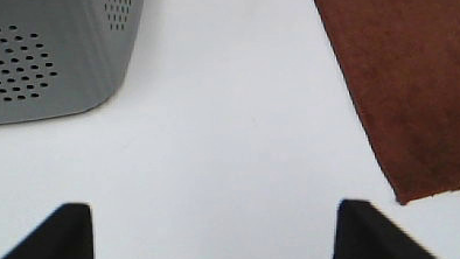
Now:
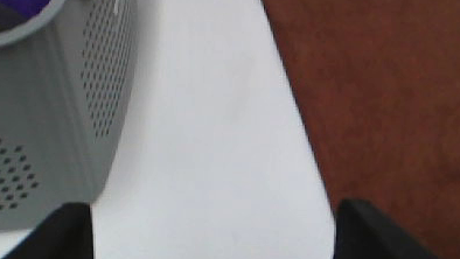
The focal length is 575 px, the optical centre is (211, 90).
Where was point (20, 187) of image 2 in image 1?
[40, 76]
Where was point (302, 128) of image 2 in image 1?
[320, 22]
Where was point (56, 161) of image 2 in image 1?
[73, 50]
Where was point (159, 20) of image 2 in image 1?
out of view
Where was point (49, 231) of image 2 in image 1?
on the gripper
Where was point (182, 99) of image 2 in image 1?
[197, 0]
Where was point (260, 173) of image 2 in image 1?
[278, 65]
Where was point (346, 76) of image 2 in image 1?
out of view
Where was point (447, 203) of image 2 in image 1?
out of view
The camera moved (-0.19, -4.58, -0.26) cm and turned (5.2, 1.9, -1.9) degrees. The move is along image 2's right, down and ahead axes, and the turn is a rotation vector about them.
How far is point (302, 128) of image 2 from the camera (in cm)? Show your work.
In image 1: (320, 22)
Lens distortion: small
Without the rotation = (320, 22) rotated by (-5.2, -1.9, 1.9) degrees = (301, 78)
Parallax in y = 78 - 128 = -50 px
Pixels from centre = 78 - 90 = -12 px
Depth = (focal length × move down - pixels from centre × move ahead) / parallax = (575 × (-4.58) - (-12) × (-0.26)) / (-50) = (-2633.5 - 3.12) / (-50) = -2636.62 / (-50) = 52.7 cm
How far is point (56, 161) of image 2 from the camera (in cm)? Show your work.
In image 1: (73, 50)
Lens distortion: small
Without the rotation = (73, 50) rotated by (-5.2, -1.9, 1.9) degrees = (54, 97)
Parallax in y = 97 - 161 = -64 px
Pixels from centre = 97 - 90 = 7 px
Depth = (focal length × move down - pixels from centre × move ahead) / parallax = (575 × (-4.58) - 7 × (-0.26)) / (-64) = (-2633.5 - (-1.82)) / (-64) = -2631.68 / (-64) = 41.1 cm
